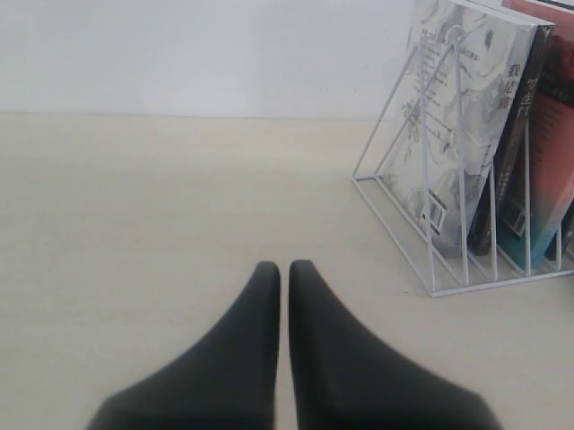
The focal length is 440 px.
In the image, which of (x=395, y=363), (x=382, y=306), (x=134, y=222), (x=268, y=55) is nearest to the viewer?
(x=395, y=363)

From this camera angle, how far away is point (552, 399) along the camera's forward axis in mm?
301

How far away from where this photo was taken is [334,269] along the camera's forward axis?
0.406 meters

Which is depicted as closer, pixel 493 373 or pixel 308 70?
pixel 493 373

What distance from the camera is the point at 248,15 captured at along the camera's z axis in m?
0.608

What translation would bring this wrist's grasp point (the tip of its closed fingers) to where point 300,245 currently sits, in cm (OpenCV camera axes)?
(1.3, 1.8, 31.2)

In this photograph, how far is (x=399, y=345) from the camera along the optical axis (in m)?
0.337

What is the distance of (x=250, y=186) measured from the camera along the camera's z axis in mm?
519

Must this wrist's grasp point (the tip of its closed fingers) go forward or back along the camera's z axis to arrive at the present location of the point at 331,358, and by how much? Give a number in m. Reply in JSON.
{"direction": "back", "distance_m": 0.049}

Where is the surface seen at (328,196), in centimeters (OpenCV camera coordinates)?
(5.0, 0.2, 50.7)

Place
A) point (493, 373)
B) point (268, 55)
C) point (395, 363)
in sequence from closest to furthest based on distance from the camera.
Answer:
point (395, 363), point (493, 373), point (268, 55)

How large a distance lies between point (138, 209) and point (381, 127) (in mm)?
366

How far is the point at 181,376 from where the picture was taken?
6.5 cm

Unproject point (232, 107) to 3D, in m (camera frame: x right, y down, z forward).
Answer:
(-0.081, -0.135, 0.680)

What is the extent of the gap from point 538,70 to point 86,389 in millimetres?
402

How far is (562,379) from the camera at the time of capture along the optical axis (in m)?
0.314

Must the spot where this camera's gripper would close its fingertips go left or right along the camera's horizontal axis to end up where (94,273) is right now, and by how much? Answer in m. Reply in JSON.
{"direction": "left", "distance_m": 0.171}

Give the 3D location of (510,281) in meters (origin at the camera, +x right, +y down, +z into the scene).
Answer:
(0.202, 0.078, 0.400)

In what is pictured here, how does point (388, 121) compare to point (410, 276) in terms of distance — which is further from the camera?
point (388, 121)

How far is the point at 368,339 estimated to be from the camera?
0.253 feet

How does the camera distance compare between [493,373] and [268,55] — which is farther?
[268,55]

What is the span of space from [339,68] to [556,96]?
0.344 metres

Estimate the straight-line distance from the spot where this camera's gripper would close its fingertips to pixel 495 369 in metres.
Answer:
0.268

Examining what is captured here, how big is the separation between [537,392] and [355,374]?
0.310 m

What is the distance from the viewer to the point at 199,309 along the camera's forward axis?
14.25 inches

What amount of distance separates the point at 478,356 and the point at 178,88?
0.528 m

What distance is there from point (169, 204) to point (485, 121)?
32.1 centimetres
